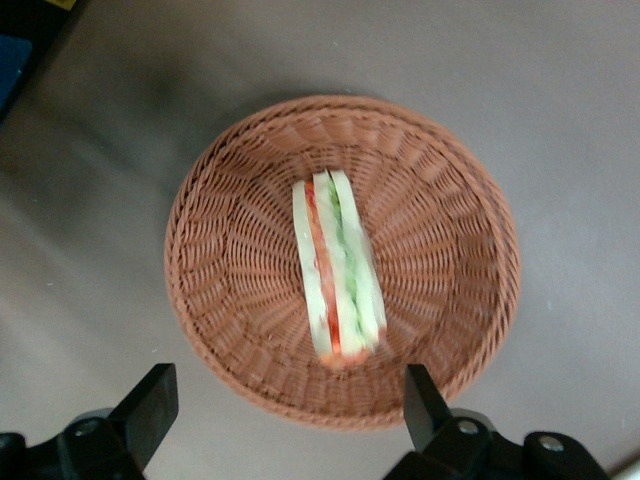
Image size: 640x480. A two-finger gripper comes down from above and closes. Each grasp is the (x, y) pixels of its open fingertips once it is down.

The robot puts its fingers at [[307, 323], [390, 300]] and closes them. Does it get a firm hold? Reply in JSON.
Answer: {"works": true}

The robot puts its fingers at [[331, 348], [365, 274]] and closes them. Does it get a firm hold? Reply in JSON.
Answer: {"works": false, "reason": "slips"}

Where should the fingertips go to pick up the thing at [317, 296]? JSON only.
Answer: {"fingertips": [[298, 311], [394, 297]]}

